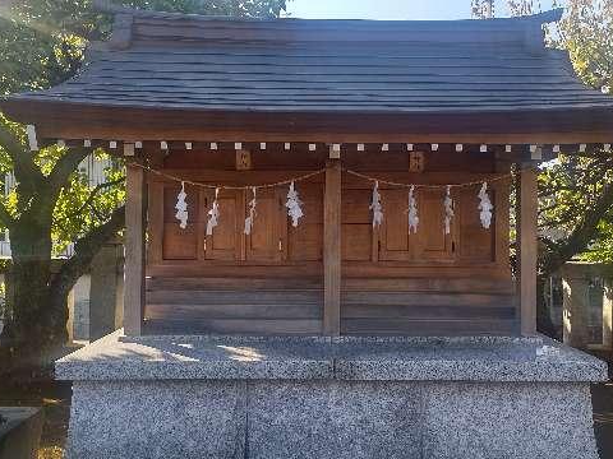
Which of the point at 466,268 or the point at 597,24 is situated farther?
the point at 597,24

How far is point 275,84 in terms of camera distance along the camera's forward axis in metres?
7.21

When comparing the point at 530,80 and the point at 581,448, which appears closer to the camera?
the point at 581,448

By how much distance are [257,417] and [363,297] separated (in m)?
1.88

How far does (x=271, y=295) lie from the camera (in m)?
7.25

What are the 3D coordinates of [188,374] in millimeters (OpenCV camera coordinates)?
(-1089, 1338, 5960)

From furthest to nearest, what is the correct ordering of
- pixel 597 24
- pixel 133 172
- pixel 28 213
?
pixel 597 24 → pixel 28 213 → pixel 133 172

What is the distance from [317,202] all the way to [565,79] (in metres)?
3.16

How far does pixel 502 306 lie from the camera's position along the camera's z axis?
7179 millimetres

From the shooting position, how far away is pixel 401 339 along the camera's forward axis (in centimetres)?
701

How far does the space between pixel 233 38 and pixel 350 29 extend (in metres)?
1.53

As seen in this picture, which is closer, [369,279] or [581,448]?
[581,448]

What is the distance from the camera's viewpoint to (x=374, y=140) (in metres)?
6.31

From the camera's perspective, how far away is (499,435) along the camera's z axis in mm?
5992

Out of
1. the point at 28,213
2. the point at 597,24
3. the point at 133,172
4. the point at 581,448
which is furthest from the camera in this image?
the point at 597,24

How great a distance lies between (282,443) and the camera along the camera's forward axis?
609 centimetres

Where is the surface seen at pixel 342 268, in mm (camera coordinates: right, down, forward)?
(417, 446, 7334)

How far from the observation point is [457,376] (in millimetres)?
5900

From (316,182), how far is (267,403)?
101 inches

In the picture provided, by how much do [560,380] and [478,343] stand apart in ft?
3.80

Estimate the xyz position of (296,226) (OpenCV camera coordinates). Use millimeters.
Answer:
(-108, -37, 7339)

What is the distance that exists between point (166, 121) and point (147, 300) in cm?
221

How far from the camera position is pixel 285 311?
7.18 m
